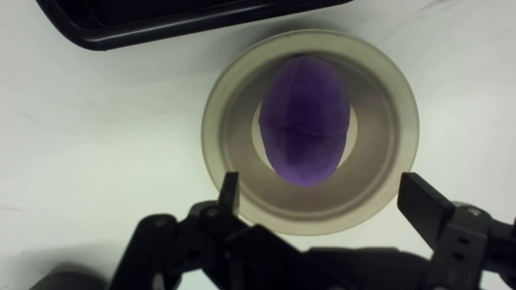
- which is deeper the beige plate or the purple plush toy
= beige plate
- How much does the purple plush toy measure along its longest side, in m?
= 0.085
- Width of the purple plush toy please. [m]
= 0.058
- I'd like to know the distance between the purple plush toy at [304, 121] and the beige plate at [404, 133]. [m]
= 0.088
